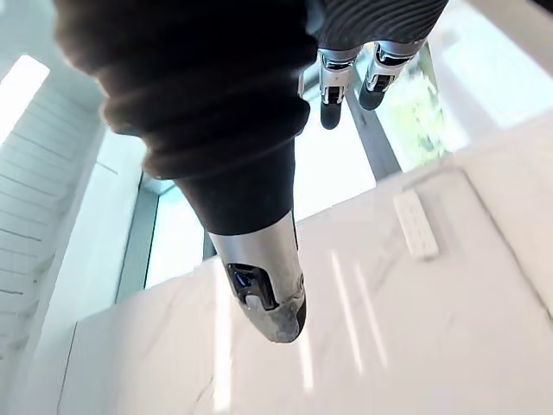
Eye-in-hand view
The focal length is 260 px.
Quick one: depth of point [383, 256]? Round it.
About 66 centimetres

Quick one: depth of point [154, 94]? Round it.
About 4 centimetres

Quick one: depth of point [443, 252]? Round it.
About 59 centimetres

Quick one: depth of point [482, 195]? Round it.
About 58 centimetres

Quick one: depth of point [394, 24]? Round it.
About 9 centimetres

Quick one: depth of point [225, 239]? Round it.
About 6 centimetres

